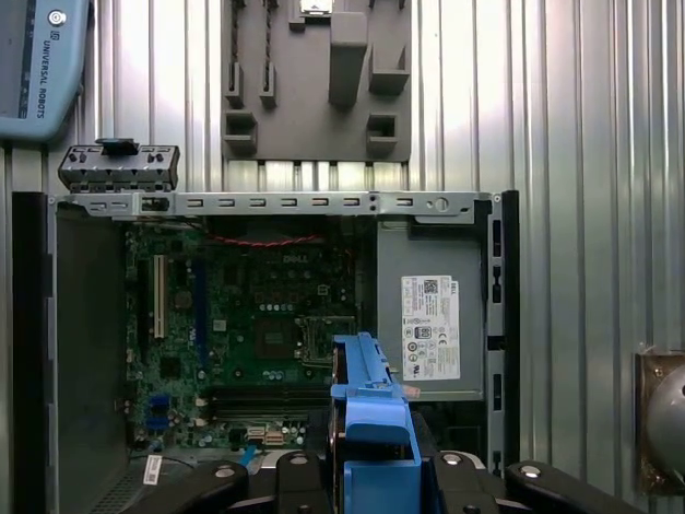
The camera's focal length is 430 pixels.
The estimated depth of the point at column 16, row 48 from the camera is 17 inches.
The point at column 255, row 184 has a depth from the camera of 19 inches.
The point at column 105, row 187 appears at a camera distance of 14 inches.
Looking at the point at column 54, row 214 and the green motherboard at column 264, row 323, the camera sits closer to the point at column 54, row 214.
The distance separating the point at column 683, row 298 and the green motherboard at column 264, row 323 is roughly 19 inches.
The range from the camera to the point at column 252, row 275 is 18 inches.
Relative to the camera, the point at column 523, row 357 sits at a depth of 19 inches.
